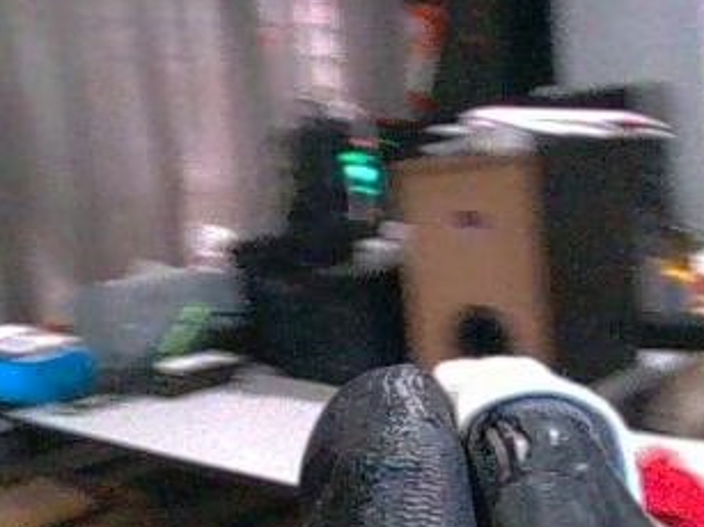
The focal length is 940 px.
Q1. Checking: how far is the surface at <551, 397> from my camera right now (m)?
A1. 0.090 meters.

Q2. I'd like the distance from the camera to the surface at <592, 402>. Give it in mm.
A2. 92 millimeters.

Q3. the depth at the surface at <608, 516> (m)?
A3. 0.069 meters.

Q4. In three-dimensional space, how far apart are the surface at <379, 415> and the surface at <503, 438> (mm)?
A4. 11 millimeters.

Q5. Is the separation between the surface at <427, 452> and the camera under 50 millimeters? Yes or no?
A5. No.

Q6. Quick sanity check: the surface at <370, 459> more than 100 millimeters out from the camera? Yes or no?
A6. No.

